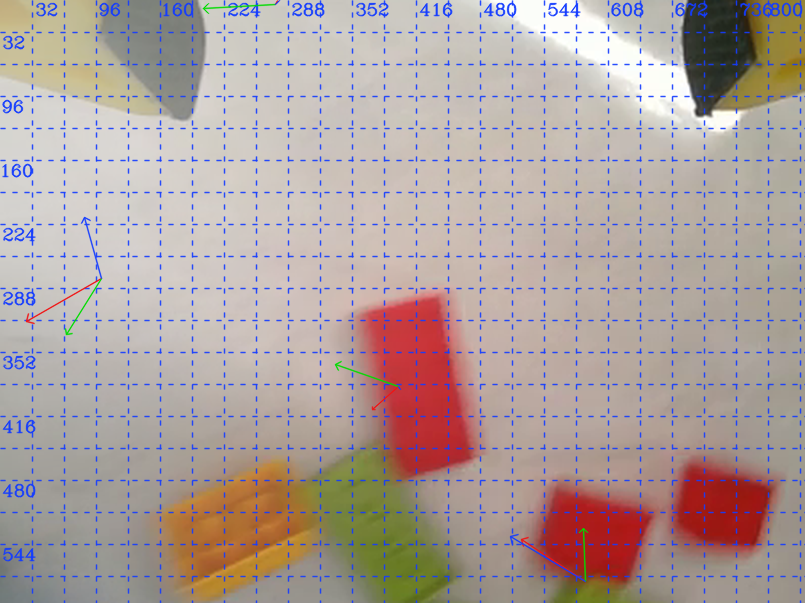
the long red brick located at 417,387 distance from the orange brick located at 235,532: 8.1 centimetres
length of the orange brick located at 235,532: 5.0 centimetres
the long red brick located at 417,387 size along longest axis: 6.3 centimetres
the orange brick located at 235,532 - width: 3.6 centimetres
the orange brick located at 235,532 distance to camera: 27.4 centimetres
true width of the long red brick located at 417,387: 3.0 centimetres
